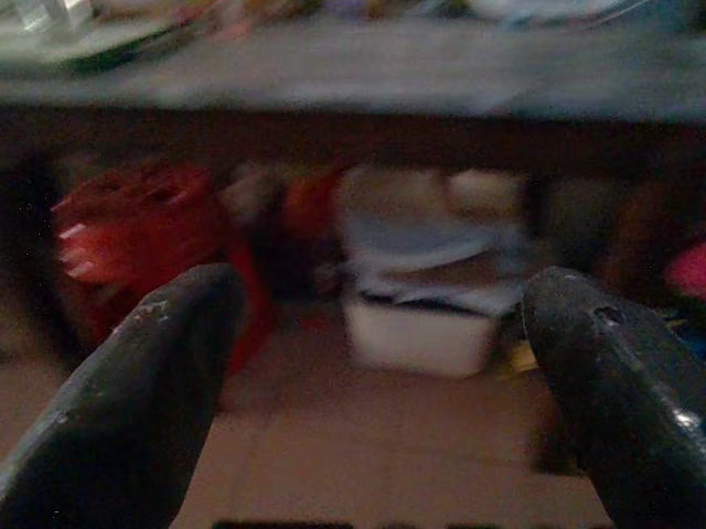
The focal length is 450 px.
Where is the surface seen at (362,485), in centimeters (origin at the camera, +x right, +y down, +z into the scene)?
(0.6, 41.2, 81.5)

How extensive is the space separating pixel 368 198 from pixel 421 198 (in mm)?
117

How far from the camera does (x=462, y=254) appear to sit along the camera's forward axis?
2.878 ft

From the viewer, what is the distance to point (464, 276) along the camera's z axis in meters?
0.865

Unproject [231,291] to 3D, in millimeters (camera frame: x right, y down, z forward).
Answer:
(-27, 6, 93)

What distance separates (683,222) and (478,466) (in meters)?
0.576

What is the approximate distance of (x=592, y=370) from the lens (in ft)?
0.244

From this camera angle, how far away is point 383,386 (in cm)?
96.4

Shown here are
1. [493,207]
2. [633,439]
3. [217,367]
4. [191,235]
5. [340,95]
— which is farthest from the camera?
[493,207]

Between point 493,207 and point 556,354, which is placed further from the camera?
point 493,207

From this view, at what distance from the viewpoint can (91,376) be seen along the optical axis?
0.061 m

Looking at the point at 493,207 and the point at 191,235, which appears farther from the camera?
the point at 493,207

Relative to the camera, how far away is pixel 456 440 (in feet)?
2.848

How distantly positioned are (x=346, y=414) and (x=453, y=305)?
316mm

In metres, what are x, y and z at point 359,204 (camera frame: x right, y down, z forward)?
(0.000, -0.125, 0.992)

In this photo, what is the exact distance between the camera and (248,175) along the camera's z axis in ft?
3.408

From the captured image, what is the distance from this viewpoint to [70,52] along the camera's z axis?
521mm

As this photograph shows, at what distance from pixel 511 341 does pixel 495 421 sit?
6.80 inches

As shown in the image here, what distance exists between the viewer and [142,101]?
46.7 cm

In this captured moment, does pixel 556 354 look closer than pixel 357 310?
Yes

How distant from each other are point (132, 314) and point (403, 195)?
0.951 metres

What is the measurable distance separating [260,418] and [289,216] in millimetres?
450

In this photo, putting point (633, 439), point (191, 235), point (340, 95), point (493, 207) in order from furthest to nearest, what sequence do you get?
point (493, 207)
point (191, 235)
point (340, 95)
point (633, 439)
